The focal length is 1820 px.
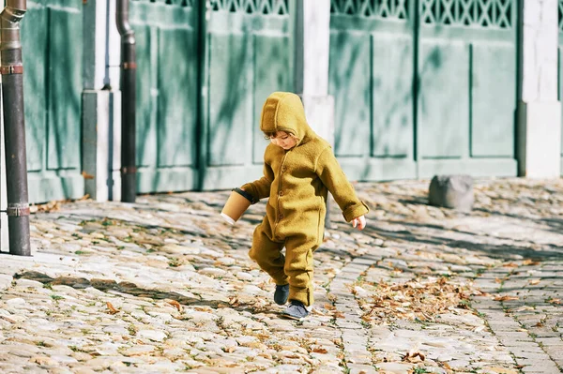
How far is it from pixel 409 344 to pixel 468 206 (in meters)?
10.3

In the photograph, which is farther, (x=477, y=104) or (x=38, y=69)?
(x=477, y=104)

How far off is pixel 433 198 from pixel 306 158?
390 inches

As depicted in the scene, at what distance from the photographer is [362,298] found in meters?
12.3

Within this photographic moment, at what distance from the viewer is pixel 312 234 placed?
1053cm

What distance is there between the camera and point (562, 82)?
979 inches

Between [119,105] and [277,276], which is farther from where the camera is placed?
[119,105]

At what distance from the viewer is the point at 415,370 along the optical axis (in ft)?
29.2

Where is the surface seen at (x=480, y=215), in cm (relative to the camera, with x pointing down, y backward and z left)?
(31, -1984, -217)

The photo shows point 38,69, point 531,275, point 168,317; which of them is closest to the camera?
point 168,317

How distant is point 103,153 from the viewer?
18.0m

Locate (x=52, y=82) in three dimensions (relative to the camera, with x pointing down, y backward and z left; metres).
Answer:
(-1.01, -17.56, 2.21)

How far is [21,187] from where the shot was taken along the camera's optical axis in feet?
41.0

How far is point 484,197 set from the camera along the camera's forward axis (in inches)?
841

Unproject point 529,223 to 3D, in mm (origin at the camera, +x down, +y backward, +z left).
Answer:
(391, -19445, -2653)

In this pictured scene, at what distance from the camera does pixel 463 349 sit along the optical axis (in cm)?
984

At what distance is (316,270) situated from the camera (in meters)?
14.2

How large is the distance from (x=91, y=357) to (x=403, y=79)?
48.7ft

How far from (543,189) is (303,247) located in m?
12.3

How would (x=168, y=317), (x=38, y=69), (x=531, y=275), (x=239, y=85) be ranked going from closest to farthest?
(x=168, y=317)
(x=531, y=275)
(x=38, y=69)
(x=239, y=85)

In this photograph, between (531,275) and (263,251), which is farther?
(531,275)

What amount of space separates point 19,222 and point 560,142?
522 inches

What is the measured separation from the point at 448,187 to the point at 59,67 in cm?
480
